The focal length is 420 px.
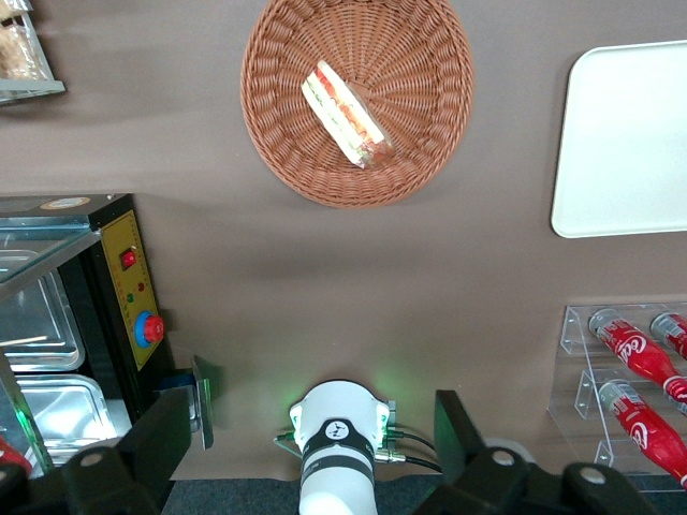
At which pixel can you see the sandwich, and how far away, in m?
(346, 115), 0.497 m

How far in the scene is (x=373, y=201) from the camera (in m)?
0.579

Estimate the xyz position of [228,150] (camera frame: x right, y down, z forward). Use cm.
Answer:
(-17.3, -16.4, 60.6)

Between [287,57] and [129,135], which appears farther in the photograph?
[129,135]

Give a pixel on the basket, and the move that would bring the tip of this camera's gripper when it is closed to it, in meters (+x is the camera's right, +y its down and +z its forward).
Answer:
(290, 161), offset (-0.066, -0.194, 0.417)

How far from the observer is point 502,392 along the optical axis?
2.564 ft

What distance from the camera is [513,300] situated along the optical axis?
701mm

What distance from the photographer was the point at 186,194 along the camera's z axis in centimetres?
63.3

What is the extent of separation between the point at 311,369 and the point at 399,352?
0.539 feet

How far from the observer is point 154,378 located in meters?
0.691

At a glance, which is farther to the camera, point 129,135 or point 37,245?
point 129,135

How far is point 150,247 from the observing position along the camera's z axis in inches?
26.37

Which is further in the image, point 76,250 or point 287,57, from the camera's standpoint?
point 287,57

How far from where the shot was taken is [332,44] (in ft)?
1.767

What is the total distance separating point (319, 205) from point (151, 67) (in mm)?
295

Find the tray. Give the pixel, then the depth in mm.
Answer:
(628, 141), 592 mm

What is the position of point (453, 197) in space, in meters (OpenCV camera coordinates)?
(0.162, -0.099, 0.630)

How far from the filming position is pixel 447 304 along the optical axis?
706 mm

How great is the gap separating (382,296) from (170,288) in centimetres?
35.8

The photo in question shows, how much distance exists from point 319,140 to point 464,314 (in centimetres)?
37.8
